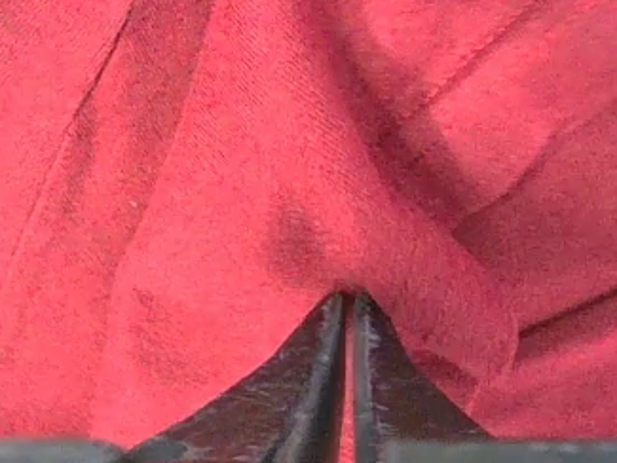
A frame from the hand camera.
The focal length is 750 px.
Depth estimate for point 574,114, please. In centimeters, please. 13.0
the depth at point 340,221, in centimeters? 13.5
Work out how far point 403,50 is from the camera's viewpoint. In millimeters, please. 129
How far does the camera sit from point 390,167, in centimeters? 13.9
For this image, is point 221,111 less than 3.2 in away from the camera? No
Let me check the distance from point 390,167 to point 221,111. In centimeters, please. 3.3
